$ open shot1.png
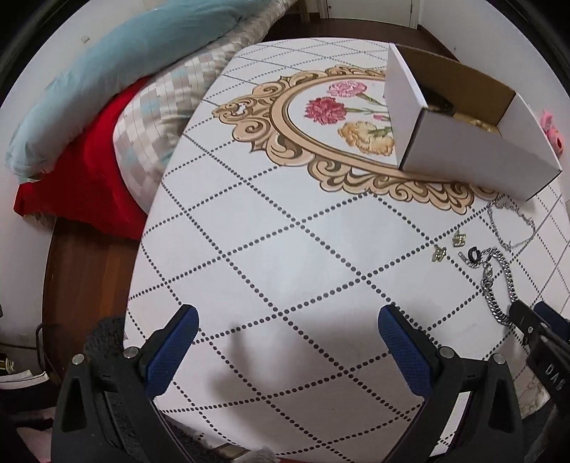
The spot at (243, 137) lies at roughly 20.2 cm from the camera.
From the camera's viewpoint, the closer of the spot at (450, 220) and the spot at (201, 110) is the spot at (450, 220).
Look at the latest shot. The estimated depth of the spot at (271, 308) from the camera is 15.0 cm.
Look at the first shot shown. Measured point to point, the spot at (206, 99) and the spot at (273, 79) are 9.4 cm apart.
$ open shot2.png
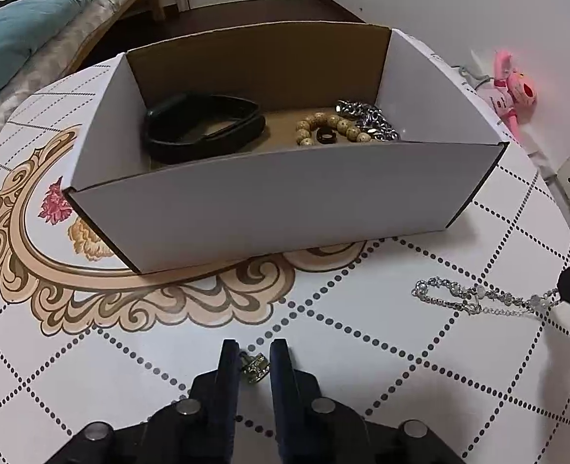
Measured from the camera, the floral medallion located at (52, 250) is 14.9 cm away.
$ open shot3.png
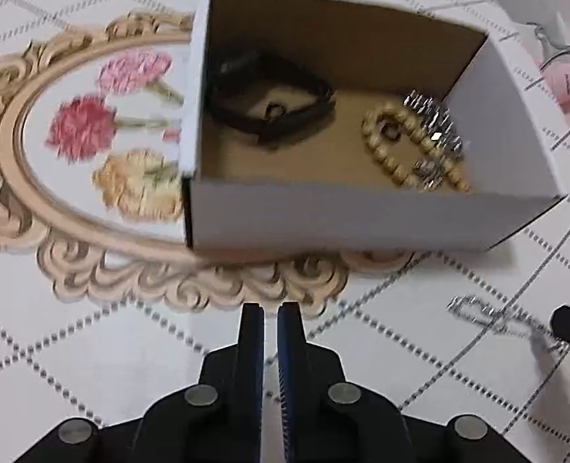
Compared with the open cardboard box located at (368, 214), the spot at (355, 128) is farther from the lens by 7.9 cm.
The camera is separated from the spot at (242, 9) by 19.3 cm.
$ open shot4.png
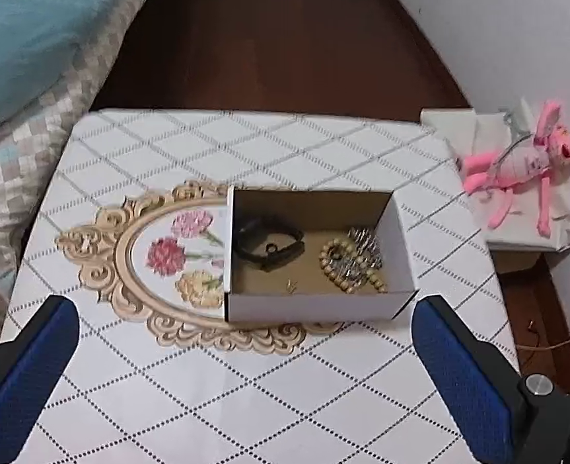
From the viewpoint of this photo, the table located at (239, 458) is 32.6 cm away.
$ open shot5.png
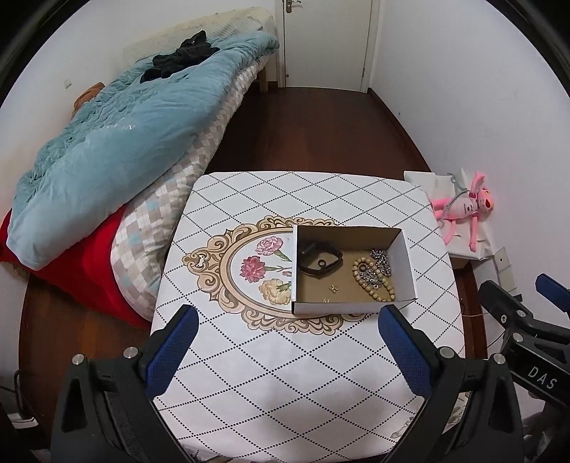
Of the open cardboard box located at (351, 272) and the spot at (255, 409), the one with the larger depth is the open cardboard box located at (351, 272).
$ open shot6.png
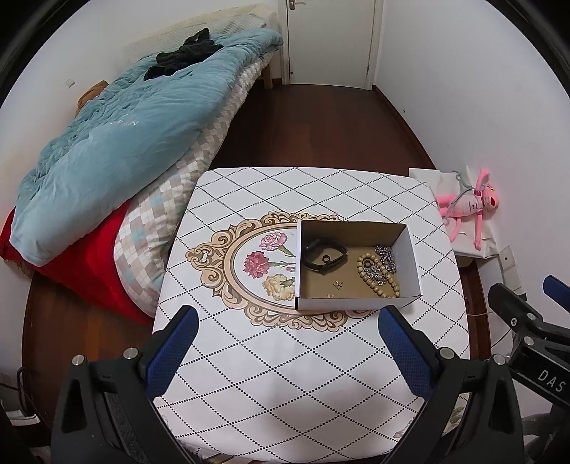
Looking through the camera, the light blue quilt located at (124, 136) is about 34.1 cm away.
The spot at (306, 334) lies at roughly 30.5 cm from the camera.
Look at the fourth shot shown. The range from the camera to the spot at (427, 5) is 146.5 cm.
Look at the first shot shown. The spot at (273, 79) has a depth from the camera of 22.9 cm.
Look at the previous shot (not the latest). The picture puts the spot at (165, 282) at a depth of 35.0 cm.
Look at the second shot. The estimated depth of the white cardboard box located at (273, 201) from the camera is 11.3 cm.
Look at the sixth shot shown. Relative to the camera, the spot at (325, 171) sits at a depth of 47.2 cm.
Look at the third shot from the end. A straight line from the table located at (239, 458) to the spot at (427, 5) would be 175.3 cm long.
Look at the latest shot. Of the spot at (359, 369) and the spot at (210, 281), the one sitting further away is the spot at (210, 281).
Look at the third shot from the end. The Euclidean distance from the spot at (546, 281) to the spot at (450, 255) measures 67.0 cm.
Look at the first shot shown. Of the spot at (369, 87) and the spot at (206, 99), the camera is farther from the spot at (206, 99).
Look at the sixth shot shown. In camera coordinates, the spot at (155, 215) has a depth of 40.8 cm.
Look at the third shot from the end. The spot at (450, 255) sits 47.4 cm from the camera.
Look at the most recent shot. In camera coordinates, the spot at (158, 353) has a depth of 6.7 cm.
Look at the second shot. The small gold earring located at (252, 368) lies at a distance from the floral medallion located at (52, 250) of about 14.5 cm.
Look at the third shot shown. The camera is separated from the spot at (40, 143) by 20.2 cm.
